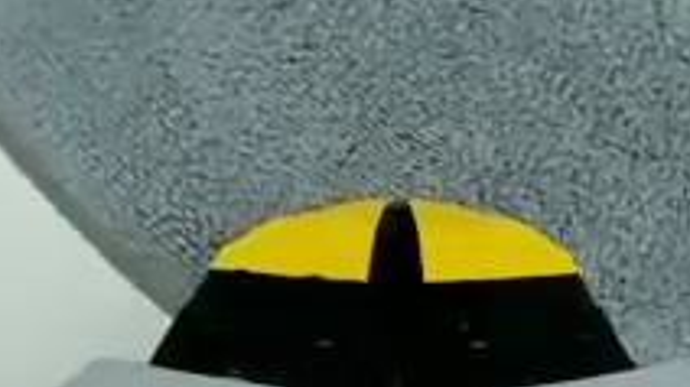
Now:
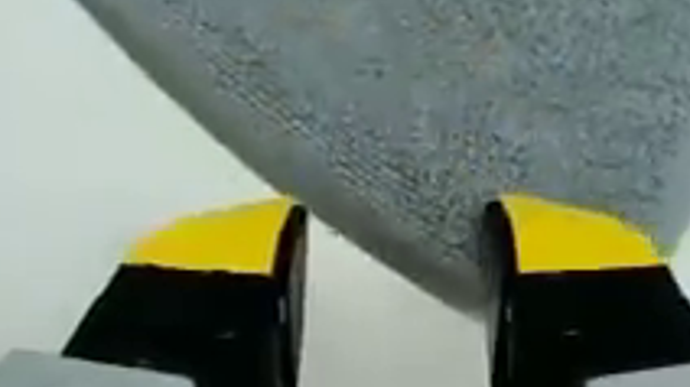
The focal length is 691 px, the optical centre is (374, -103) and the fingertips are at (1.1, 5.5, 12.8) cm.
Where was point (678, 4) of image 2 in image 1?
out of view
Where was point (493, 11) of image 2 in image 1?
[563, 192]
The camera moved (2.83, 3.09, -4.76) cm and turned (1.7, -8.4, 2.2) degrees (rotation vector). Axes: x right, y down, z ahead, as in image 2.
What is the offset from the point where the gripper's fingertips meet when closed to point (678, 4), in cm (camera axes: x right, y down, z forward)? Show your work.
Match in image 1: out of view, so can't triangulate
Depth by eye ≈ 16.1 cm
Right of the camera ≈ 7.7 cm
Down from the camera ≈ 2.7 cm
From the fingertips = (right, down, depth) - fingertips = (7.7, 2.7, 16.1) - (1.1, 5.5, 12.8) = (6.6, -2.8, 3.3) cm
Between the fingers? no
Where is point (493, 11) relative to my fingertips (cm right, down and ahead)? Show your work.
Match in image 1: (563, 192)
Lens distortion: too large to triangulate
Depth by eye ≈ 16.5 cm
Right of the camera = (x - centre x) * depth / focal length = (493 - 374) * 16.5 / 691 = 2.8 cm
Down from the camera = (y - centre y) * depth / focal length = (11 - (-103)) * 16.5 / 691 = 2.7 cm
From the fingertips = (right, down, depth) - fingertips = (2.8, 2.7, 16.5) - (1.1, 5.5, 12.8) = (1.7, -2.8, 3.7) cm
Between the fingers? no
